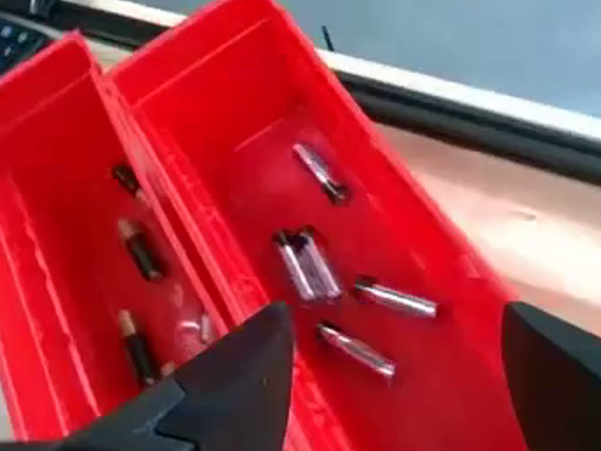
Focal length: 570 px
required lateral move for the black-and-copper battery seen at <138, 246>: Left.
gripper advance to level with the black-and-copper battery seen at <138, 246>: 0.24 m.
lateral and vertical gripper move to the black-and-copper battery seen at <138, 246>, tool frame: Left by 0.15 m, down by 0.09 m.
